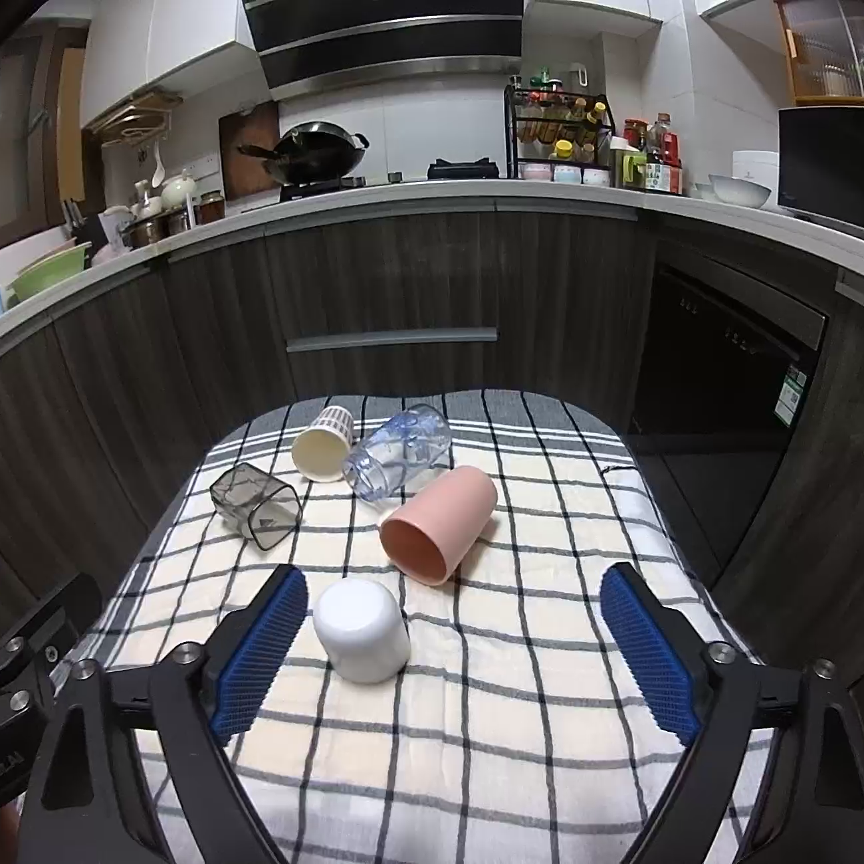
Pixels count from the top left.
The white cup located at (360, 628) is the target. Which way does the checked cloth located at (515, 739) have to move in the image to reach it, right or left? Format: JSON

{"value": "left"}

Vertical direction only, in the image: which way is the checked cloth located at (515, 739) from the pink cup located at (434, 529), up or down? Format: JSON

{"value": "down"}

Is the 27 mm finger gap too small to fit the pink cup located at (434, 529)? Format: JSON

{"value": true}

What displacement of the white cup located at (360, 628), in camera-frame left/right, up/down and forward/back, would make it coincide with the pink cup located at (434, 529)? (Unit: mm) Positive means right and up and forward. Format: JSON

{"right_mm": 47, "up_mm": 57, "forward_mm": 70}

